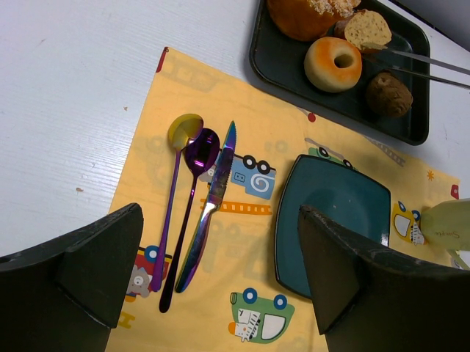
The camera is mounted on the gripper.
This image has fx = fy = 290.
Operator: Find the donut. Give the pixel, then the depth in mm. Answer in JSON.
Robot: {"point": [333, 64], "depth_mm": 412}
